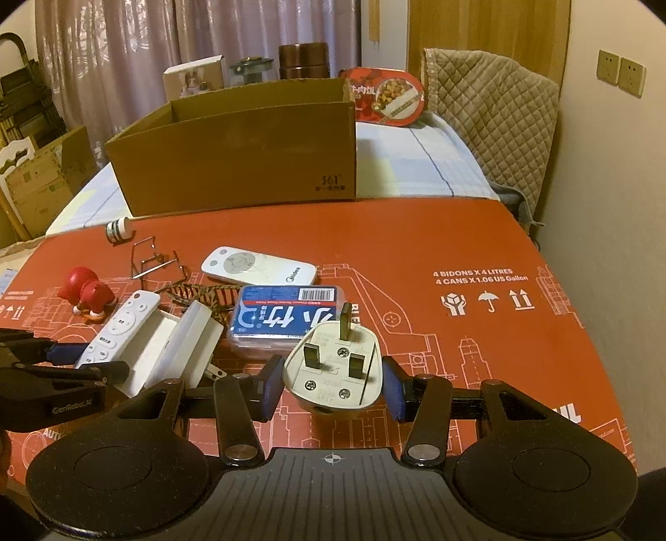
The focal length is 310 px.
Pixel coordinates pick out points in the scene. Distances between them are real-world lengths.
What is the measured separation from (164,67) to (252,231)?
1519 mm

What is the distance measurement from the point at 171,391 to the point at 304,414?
0.135 meters

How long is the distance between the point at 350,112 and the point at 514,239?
239 millimetres

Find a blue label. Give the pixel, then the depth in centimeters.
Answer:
[287, 320], 21.8 centimeters

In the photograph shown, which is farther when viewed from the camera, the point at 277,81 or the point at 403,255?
the point at 277,81

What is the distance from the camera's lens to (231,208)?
390 mm

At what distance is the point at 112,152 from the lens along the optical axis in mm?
308

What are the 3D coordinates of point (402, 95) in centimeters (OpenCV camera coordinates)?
(14.6, -40.2, 55.0)

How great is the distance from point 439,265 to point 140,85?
5.791ft

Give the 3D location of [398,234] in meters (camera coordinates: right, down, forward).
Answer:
(0.073, -0.059, 0.335)

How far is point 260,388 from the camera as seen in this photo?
0.323 ft

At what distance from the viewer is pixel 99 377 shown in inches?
6.22

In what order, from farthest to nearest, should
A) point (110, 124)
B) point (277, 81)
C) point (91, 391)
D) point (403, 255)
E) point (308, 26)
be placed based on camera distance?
point (110, 124) → point (308, 26) → point (277, 81) → point (403, 255) → point (91, 391)

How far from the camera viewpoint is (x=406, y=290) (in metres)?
0.276

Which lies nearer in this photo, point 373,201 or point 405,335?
point 405,335

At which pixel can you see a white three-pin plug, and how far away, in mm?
(333, 370), 125 mm

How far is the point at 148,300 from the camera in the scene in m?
0.251

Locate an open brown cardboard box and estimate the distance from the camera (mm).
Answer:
[233,150], 326 mm

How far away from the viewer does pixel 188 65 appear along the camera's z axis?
1.606ft

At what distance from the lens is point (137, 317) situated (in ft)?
0.770

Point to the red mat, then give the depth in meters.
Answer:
(458, 232), 0.335 meters
